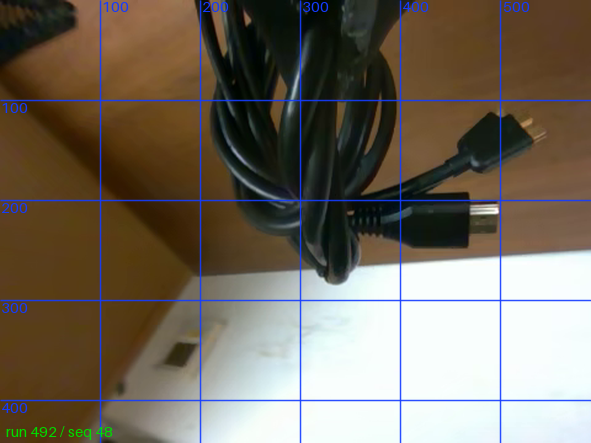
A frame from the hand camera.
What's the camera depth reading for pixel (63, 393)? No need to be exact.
Roughly 82 cm from the viewpoint.
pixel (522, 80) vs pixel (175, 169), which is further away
Pixel (175, 169) is further away.
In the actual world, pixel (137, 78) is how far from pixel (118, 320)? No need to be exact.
Estimated: 56 cm.
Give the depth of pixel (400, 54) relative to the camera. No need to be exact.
Its depth is about 43 cm.
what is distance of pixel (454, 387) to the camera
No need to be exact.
The camera is 48 cm from pixel (454, 387).
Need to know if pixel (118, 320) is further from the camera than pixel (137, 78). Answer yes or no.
Yes.
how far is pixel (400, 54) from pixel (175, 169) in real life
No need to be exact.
They're about 48 cm apart.
